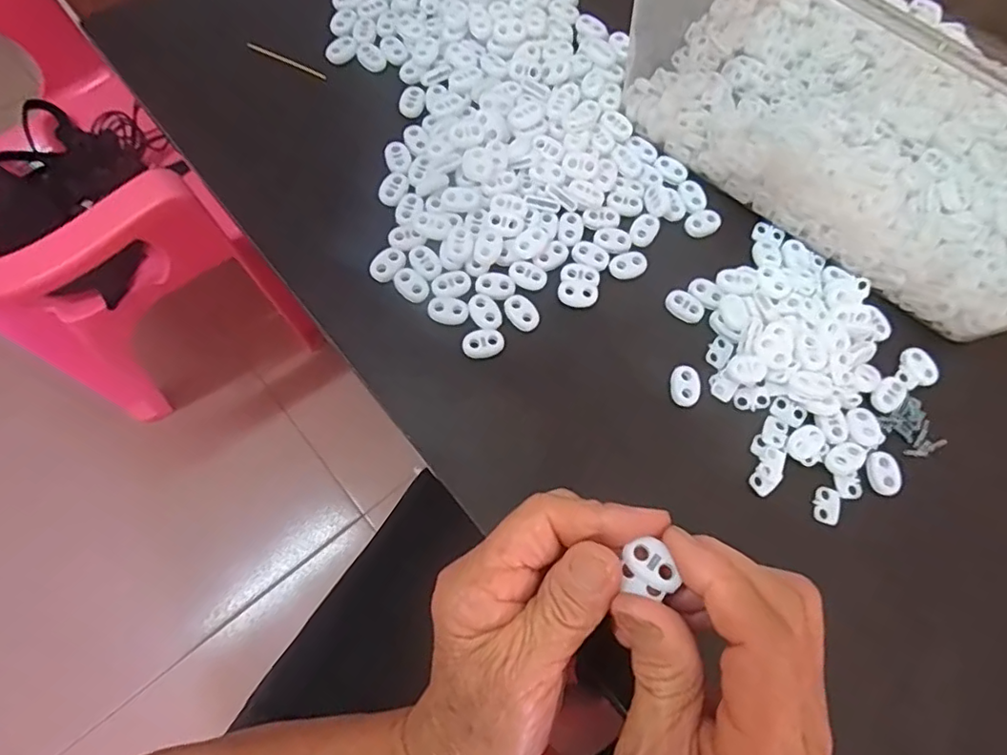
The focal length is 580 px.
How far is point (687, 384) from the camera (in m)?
0.313
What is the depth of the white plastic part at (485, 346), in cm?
31.6
